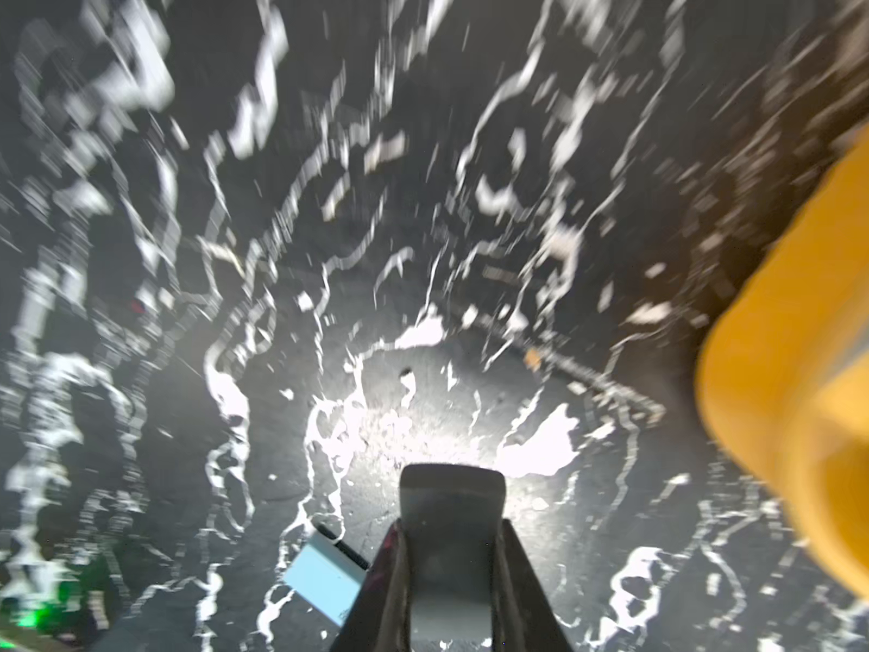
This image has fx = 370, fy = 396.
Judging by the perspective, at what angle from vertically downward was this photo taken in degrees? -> about 11°
